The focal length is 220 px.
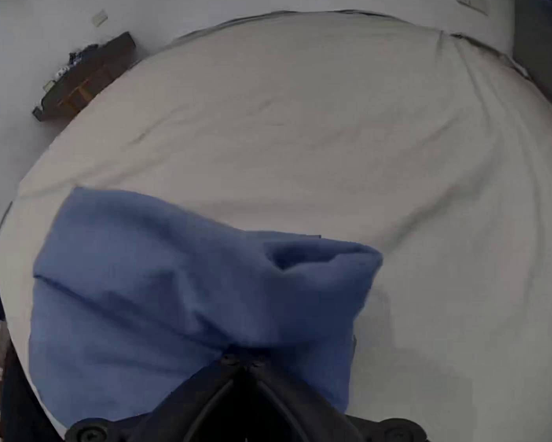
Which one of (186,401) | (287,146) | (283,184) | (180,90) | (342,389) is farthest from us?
(180,90)

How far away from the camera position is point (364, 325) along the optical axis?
103 millimetres

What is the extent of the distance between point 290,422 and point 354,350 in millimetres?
59

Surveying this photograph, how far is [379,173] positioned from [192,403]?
17.5 centimetres

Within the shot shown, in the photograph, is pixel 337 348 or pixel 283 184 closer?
pixel 337 348

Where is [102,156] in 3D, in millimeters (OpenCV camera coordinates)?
(-268, -115, 276)

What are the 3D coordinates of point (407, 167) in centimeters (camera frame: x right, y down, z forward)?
(10.3, -4.4, 15.6)

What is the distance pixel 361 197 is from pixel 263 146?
96 millimetres

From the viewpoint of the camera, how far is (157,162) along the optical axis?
217mm

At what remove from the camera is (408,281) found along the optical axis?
0.365 ft

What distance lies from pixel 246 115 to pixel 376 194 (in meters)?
0.163

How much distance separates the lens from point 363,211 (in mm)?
141

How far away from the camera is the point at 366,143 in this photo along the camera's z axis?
177 millimetres

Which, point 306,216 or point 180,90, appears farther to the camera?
point 180,90

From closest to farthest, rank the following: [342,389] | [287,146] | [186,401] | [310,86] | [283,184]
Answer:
[186,401], [342,389], [283,184], [287,146], [310,86]

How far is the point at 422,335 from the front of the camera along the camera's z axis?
0.307 ft

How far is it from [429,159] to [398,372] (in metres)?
0.160

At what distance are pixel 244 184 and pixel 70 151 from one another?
1.762 ft

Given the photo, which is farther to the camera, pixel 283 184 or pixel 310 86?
pixel 310 86

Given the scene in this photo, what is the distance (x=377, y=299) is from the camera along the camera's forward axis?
109 mm

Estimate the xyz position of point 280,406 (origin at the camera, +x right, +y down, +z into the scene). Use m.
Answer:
(0.003, 0.058, 0.055)

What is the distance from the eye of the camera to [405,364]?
0.287 ft

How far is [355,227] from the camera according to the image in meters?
0.136
